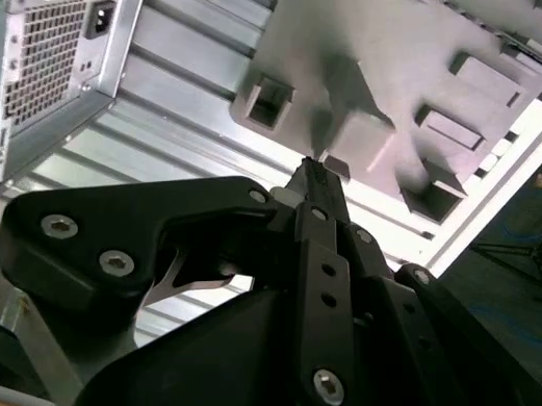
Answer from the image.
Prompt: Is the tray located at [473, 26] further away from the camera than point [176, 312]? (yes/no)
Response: no

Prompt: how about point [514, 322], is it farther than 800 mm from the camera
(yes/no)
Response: yes

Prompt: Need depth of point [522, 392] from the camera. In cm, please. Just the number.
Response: 8.6

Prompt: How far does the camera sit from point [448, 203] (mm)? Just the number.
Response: 346

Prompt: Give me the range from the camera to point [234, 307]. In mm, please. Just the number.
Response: 82

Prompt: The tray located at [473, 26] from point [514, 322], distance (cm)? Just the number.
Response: 156.7

